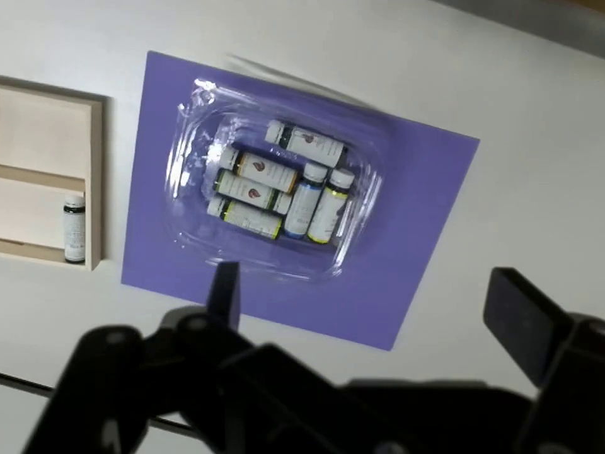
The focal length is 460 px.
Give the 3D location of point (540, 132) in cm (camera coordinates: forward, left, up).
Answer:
(46.3, -23.1, 9.2)

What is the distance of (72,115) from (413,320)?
0.435 metres

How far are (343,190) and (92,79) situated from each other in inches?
10.60

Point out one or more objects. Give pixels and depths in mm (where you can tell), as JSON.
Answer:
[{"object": "clear plastic tub", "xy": [178, 167]}, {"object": "wooden box", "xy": [40, 136], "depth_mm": 464}, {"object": "tabletop", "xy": [541, 164], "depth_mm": 475}, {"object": "purple mat", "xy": [419, 189], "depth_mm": 485}]

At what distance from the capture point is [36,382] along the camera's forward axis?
59.5cm

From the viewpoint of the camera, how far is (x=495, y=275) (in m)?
0.160

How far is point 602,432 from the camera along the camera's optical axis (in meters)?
0.076

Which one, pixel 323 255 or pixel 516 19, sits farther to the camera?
pixel 323 255

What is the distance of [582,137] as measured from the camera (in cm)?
46.5

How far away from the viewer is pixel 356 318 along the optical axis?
548 mm

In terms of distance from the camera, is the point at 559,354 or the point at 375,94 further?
the point at 375,94

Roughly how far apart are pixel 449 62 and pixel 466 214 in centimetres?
15.6

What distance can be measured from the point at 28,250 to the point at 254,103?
30.5cm

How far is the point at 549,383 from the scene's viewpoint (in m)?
0.091

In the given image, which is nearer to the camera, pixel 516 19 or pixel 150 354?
pixel 150 354

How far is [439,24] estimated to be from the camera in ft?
1.390

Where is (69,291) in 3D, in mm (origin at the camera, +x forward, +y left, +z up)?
(537, 277, -76)

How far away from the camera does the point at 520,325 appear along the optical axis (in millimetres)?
142
